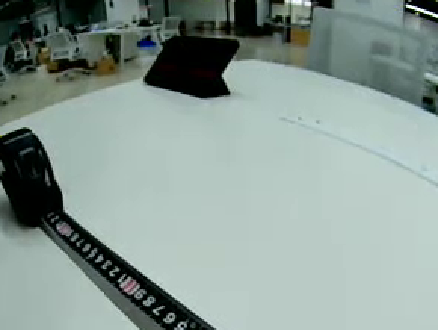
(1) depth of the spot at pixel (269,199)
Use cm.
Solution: 31.7 centimeters.
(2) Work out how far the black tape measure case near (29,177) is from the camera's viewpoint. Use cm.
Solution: 25.4 centimeters.
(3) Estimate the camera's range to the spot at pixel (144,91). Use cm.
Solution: 64.7 centimeters.
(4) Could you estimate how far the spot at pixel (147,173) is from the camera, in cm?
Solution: 34.9 centimeters.
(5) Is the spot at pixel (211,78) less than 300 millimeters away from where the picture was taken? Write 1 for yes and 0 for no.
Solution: 0
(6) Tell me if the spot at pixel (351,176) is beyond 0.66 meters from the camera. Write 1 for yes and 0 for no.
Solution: 0
